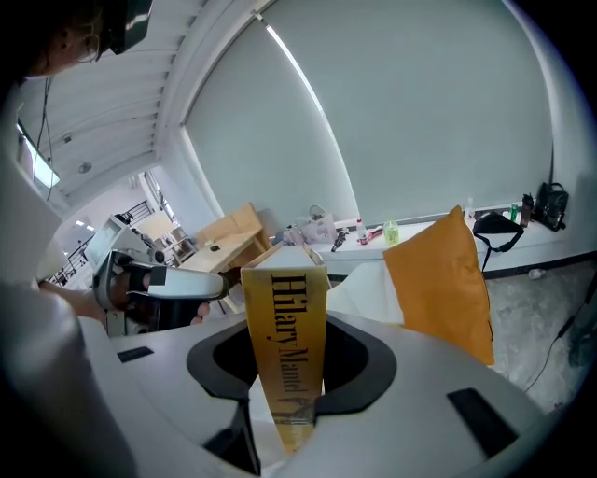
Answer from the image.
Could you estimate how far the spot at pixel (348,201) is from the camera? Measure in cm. About 113 cm
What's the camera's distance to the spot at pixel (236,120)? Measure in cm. About 108 cm
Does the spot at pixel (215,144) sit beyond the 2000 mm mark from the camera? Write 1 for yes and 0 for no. 0
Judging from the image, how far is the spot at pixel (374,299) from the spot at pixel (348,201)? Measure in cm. About 79 cm
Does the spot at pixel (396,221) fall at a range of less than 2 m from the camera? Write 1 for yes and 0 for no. 1
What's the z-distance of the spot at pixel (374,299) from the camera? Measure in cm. About 65 cm
